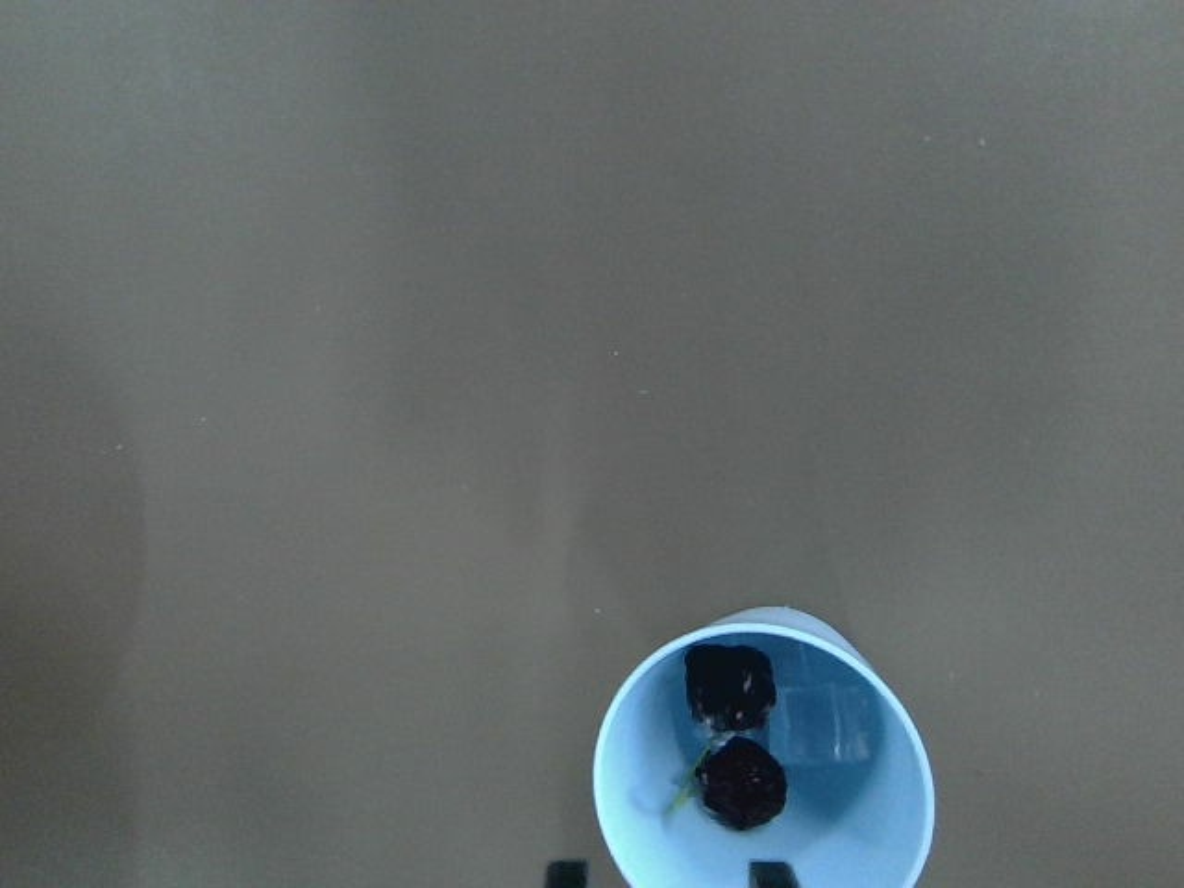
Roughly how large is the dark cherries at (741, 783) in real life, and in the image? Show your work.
Physical size ≈ 2.3 cm
Opposite edges: (711, 814), (770, 756)
Apparent size = √((770 − 711)² + (814 − 756)²) = 83 px
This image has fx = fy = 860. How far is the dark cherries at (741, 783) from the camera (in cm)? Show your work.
Distance from the camera = focal length × physical size ÷ apparent size = 860 × 2.3 ÷ 83 = 23.8 cm
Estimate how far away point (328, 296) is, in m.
0.321
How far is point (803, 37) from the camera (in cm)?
27.4
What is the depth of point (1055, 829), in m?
0.252
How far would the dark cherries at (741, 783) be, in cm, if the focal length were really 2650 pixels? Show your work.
Distance from the camera = focal length × physical size ÷ apparent size = 2650 × 2.3 ÷ 83 = 73.4 cm
